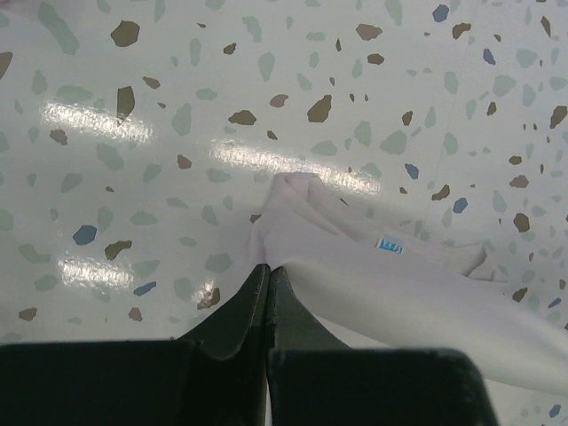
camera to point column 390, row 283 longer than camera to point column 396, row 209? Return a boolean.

False

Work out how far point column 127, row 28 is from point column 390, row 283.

225 millimetres.

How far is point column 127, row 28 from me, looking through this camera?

222 millimetres.

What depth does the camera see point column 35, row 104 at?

215 millimetres.

